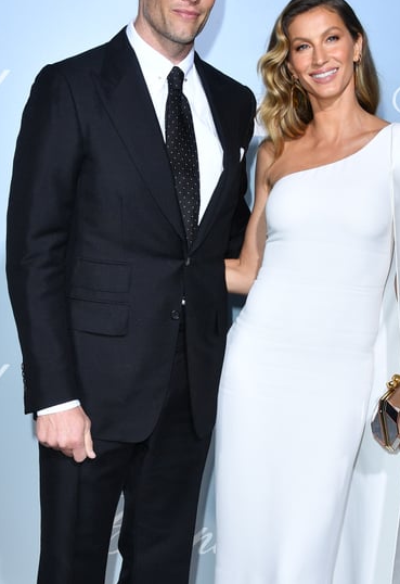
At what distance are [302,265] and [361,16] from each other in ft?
3.33

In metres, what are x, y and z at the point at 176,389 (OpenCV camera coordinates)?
(-0.05, 0.20, 2.23)

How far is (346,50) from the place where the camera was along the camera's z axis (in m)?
2.35

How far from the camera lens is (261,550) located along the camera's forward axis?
7.11 feet

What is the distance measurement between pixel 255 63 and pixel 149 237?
39.7 inches

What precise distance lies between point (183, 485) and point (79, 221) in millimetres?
625

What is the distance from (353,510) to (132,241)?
78cm

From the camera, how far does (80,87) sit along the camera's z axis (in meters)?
2.11

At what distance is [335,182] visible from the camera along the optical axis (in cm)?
223

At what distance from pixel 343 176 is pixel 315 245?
15 centimetres

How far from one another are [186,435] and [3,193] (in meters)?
1.02

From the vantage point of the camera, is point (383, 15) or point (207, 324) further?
point (383, 15)

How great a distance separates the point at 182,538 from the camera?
92.8 inches

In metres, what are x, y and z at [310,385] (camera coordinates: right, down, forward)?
(0.23, 0.19, 2.20)

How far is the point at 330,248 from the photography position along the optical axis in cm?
222

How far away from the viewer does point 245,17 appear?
2.94m

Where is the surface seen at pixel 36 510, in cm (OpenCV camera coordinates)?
(-48, 63, 310)

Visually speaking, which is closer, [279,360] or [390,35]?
[279,360]

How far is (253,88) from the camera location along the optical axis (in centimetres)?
297

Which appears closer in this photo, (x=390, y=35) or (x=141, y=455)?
(x=141, y=455)

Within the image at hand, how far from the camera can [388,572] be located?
2304 millimetres
